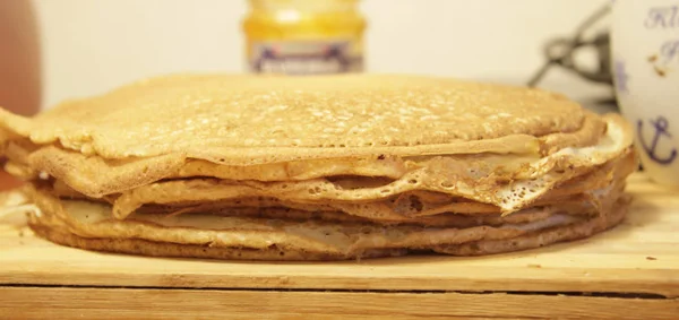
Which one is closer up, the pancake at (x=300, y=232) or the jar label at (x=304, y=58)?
pancake
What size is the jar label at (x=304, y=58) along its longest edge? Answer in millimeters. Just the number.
61
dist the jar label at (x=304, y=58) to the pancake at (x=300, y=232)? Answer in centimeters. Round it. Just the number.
22
